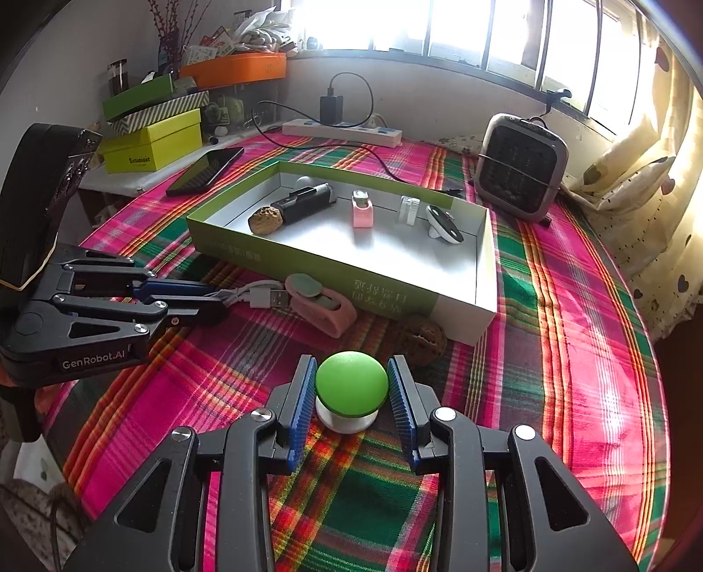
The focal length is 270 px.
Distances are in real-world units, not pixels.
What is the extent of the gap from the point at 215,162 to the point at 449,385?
0.427 meters

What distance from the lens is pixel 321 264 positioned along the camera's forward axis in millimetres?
163

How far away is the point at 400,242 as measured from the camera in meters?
0.236

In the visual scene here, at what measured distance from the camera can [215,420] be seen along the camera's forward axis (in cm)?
12.2

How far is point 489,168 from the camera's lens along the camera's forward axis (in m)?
0.294

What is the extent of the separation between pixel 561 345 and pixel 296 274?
21.3 centimetres

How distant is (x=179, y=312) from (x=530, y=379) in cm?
22.7

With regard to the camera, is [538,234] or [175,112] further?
[175,112]

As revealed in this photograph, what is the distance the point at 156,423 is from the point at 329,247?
18.5cm

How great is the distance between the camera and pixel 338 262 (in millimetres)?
157

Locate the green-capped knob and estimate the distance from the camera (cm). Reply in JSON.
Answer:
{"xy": [352, 387], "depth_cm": 11.1}

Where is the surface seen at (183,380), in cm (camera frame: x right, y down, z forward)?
(-10.0, 5.1, 13.6)

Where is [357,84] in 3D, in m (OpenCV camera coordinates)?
(0.021, -0.519, 0.519)

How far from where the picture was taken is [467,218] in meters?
0.245

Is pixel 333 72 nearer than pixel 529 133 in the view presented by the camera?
No

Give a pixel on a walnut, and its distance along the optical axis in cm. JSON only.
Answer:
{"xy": [422, 339], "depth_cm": 13.9}

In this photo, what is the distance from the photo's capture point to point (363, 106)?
0.552m

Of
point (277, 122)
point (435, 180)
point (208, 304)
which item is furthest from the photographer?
point (277, 122)

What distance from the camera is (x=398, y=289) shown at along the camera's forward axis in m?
0.153
